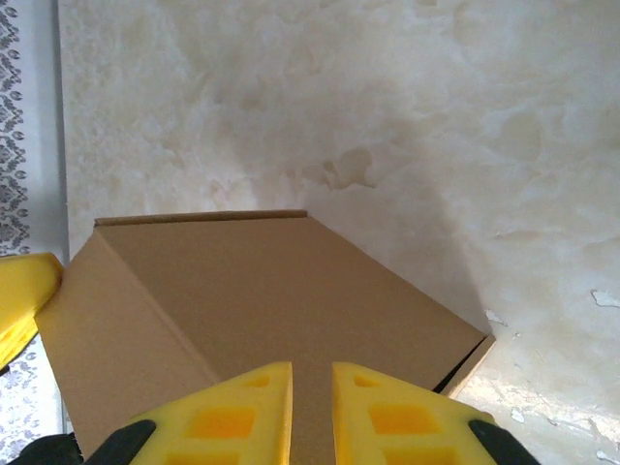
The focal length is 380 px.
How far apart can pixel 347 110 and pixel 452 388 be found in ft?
0.60

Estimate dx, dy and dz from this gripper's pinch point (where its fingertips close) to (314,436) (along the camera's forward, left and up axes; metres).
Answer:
(0.017, -0.001, -0.023)

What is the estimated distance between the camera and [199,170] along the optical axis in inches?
14.49

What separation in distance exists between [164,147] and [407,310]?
317 millimetres

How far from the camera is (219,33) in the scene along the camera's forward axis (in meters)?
0.34

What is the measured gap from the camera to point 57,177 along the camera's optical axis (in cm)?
62.7

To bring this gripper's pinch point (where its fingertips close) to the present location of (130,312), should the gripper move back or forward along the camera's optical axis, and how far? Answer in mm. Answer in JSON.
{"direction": "forward", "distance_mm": 50}

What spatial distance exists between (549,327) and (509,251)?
0.142 feet

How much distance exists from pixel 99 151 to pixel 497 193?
49.3 centimetres

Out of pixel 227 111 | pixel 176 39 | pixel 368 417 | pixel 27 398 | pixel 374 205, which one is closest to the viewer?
pixel 368 417

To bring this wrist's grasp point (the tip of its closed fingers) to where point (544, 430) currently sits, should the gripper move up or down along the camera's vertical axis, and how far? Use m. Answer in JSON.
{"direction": "down", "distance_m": 0.067}

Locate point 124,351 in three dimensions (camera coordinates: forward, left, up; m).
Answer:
(0.140, 0.069, -0.042)

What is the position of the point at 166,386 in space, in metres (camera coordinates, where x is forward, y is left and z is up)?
(0.126, 0.048, -0.050)

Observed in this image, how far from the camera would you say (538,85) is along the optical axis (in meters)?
0.19

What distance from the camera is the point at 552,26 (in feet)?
0.60

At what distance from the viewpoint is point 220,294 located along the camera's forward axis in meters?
0.15

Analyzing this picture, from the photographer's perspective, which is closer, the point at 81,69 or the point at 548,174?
the point at 548,174

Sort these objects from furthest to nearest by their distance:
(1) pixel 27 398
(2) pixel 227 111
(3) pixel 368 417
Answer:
(1) pixel 27 398 > (2) pixel 227 111 > (3) pixel 368 417

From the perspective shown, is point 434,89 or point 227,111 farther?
point 227,111

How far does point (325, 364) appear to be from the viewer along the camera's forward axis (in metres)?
0.14

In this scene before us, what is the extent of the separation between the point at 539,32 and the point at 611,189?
85 millimetres

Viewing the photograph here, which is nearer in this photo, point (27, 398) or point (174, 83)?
point (174, 83)

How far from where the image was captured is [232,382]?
79 millimetres

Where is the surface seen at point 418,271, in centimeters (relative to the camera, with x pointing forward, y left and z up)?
(23.6, -6.7, -2.2)

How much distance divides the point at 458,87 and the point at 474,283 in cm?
11.1

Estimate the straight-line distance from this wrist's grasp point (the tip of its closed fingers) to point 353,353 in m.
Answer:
0.06

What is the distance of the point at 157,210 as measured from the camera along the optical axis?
42.0 centimetres
